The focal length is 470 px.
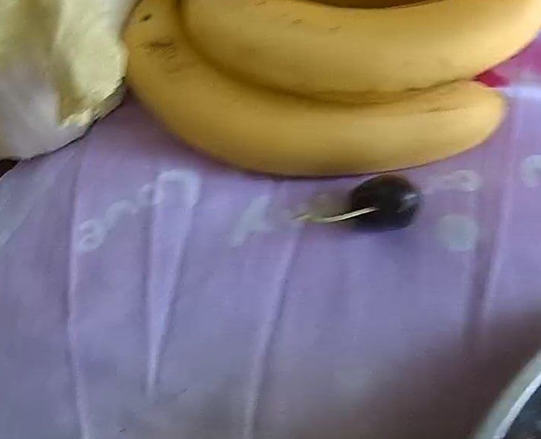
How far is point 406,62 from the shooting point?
15.9cm

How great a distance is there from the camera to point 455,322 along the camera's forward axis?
0.522ft

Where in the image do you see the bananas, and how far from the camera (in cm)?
(346, 27), 15.7 cm

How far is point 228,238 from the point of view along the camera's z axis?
0.602 feet

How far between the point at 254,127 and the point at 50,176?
0.100 meters

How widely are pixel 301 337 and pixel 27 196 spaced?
0.144m

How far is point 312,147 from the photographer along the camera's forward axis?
18.3 centimetres

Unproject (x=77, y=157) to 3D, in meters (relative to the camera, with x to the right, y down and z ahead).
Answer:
(-0.090, -0.033, 0.207)

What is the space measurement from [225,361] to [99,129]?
12.7 centimetres

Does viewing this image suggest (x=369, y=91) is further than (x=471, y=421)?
Yes

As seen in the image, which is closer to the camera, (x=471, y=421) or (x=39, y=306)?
(x=471, y=421)

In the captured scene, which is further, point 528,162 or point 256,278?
point 528,162

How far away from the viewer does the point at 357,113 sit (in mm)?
181

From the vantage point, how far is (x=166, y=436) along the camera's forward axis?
15.1 cm

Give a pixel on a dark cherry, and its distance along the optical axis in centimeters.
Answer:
[385,201], 16.8 centimeters

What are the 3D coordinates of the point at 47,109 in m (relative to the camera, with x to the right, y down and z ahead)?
(-0.088, -0.048, 0.169)

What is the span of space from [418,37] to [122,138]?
0.131m

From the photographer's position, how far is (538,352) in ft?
0.417

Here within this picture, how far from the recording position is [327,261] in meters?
0.176
